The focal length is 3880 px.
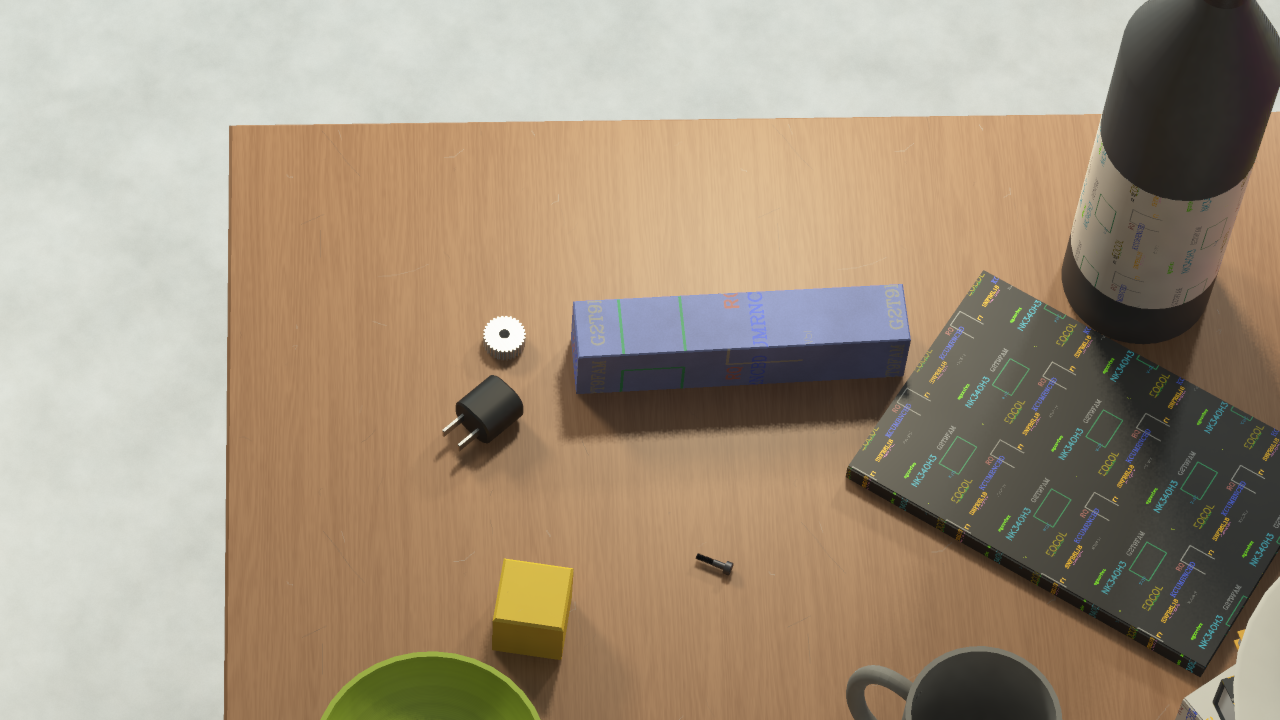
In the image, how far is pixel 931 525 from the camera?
2.190 metres

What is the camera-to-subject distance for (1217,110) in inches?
80.79

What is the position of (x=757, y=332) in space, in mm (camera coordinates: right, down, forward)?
(67, -16, 2199)

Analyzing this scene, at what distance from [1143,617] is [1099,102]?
1167 mm

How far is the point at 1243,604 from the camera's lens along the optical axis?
216.1cm

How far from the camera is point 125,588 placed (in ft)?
9.811

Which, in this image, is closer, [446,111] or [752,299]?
[752,299]

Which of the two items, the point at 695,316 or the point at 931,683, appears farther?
the point at 695,316

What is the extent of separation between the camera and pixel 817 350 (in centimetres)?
220.3

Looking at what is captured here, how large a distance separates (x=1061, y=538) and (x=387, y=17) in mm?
1245

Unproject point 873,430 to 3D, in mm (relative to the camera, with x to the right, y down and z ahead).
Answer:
(133, 40, 2205)

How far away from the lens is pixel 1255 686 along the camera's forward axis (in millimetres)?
2035

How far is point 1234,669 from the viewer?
2.120 meters

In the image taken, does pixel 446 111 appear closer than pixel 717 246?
No

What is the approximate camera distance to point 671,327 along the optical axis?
2.199m

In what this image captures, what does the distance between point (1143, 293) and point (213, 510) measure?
3.409 ft

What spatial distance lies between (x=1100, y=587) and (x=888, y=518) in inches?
4.94
